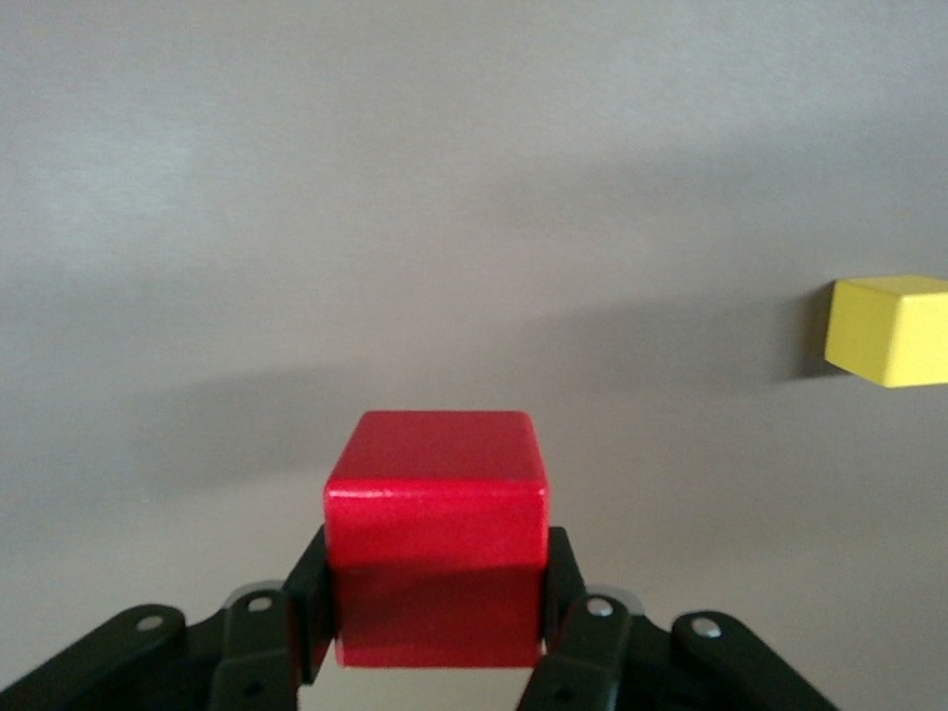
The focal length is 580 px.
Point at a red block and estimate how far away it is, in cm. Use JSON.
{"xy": [436, 533], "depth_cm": 13.0}
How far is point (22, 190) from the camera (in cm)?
28.5
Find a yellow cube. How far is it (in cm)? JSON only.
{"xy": [890, 331], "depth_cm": 28.9}
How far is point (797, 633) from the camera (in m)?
0.411
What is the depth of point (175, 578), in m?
0.361
